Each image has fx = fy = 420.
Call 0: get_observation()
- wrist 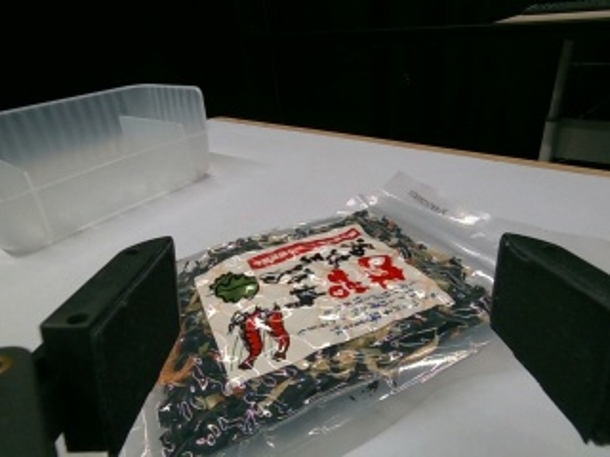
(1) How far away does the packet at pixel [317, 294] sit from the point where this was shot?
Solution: 22.7 cm.
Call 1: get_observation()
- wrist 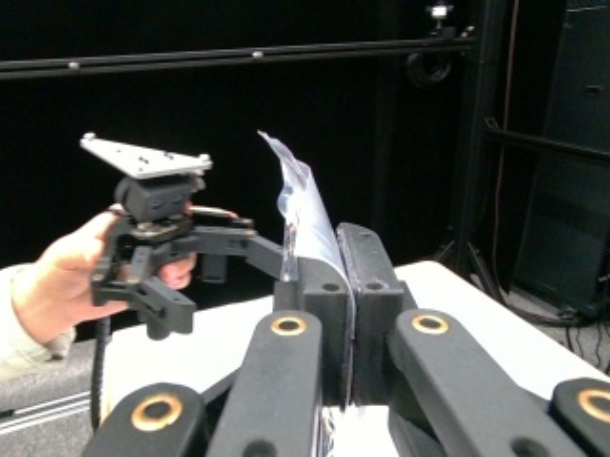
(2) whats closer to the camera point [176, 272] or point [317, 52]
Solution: Point [176, 272].
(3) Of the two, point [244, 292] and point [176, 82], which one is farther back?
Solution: Point [244, 292].
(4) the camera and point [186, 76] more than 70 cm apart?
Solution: Yes.
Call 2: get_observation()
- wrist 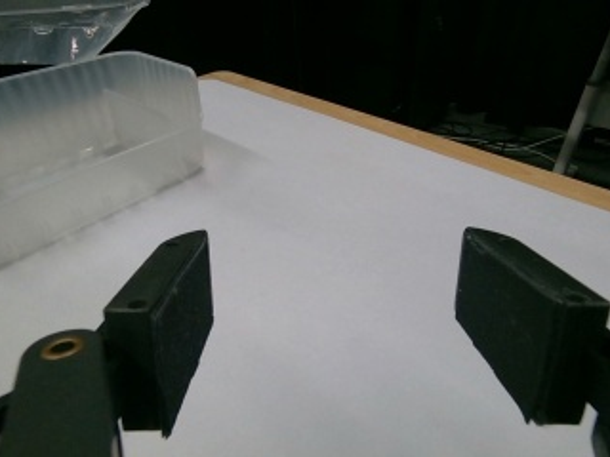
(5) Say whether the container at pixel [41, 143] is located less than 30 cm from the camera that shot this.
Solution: No.
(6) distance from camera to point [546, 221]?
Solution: 33.3 cm.
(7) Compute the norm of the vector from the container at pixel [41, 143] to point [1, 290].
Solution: 18.0 cm.
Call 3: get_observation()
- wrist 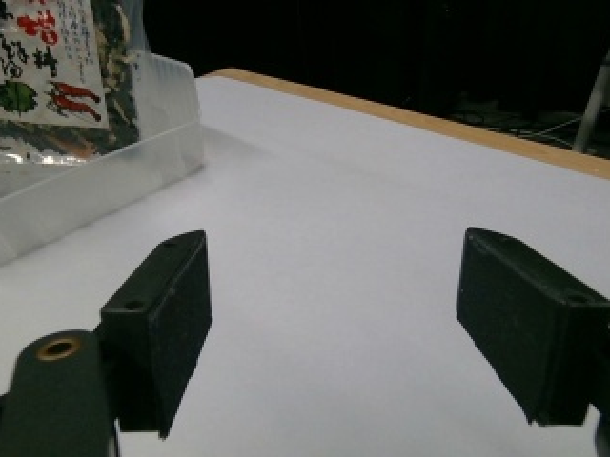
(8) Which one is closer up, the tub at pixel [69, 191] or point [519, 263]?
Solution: Point [519, 263].
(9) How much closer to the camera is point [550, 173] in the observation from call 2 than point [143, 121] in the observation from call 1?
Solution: 70.9 cm.
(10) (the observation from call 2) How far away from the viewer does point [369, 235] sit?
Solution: 32.6 cm.
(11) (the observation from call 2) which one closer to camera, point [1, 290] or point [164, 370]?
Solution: Point [164, 370].
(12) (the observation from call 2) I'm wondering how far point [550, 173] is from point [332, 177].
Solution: 22.7 cm.
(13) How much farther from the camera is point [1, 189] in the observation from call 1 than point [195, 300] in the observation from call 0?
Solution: 82.4 cm.
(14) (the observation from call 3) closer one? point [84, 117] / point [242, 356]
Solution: Point [242, 356].
